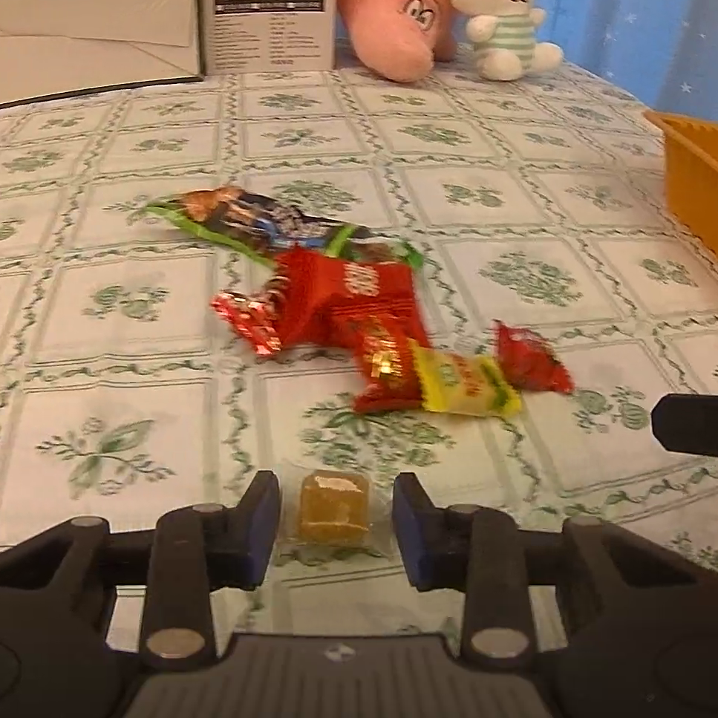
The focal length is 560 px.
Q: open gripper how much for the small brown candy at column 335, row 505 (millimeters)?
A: I'd put it at 22 mm.
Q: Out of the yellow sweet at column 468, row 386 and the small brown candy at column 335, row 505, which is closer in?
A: The closer one is the small brown candy.
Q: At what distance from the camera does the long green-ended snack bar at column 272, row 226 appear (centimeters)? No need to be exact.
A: 27 cm from the camera.
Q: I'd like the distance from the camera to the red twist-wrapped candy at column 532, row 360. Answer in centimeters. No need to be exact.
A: Roughly 21 cm from the viewpoint.
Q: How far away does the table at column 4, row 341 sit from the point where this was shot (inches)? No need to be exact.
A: Roughly 9 in.
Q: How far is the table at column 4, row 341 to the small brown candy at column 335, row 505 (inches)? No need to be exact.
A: About 7 in, straight-line.
